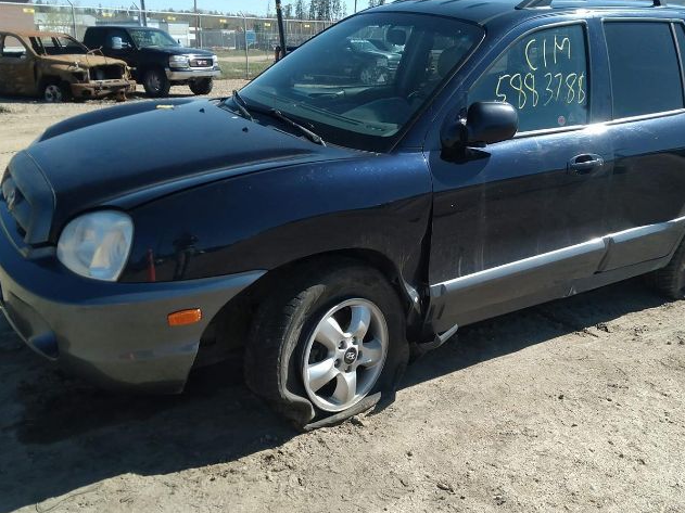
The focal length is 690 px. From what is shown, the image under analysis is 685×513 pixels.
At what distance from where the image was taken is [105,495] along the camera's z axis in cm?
277

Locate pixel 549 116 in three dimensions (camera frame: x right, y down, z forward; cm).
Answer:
(111, -75, 359)

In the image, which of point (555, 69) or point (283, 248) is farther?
point (555, 69)

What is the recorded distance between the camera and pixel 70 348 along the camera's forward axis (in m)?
2.69

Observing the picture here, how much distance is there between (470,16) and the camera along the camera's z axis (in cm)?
360

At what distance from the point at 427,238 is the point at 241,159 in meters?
0.92

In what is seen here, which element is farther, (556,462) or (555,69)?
(555,69)

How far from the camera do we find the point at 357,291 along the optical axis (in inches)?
121

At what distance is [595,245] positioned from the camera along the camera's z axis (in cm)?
385

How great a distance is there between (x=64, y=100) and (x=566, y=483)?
14.6m

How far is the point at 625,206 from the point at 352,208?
1914 millimetres

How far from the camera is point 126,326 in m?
2.61

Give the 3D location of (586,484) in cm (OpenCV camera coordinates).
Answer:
(104, 97, 287)

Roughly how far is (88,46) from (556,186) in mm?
15674

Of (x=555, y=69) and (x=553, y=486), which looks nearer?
(x=553, y=486)

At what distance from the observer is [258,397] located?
120 inches

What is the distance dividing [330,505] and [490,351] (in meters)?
1.65

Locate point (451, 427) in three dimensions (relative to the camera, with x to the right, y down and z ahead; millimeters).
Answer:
(518, 815, 3253)

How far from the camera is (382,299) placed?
3.17 m

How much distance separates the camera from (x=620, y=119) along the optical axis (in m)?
3.84

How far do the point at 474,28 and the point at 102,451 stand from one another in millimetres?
2682
